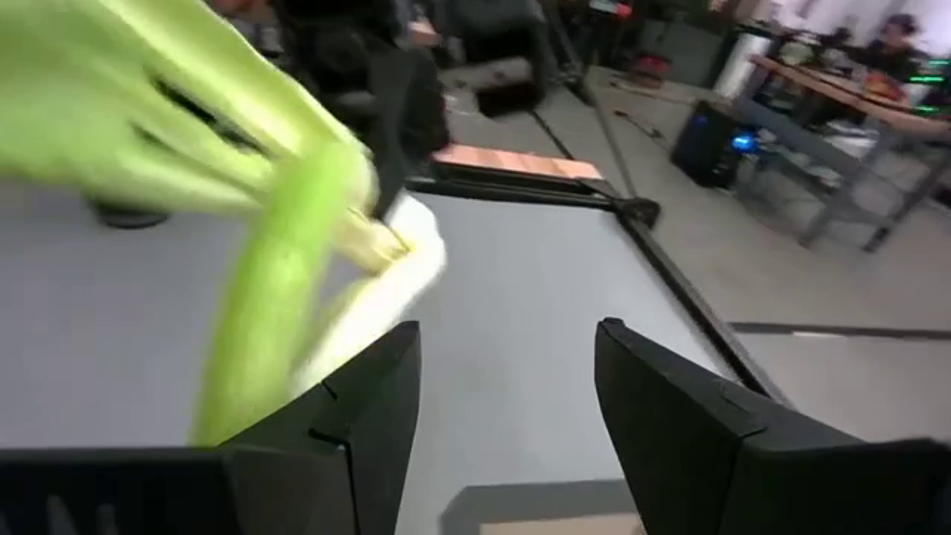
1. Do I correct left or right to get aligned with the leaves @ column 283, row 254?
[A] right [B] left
[B]
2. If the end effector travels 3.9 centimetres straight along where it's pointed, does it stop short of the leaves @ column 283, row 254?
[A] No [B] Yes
[A]
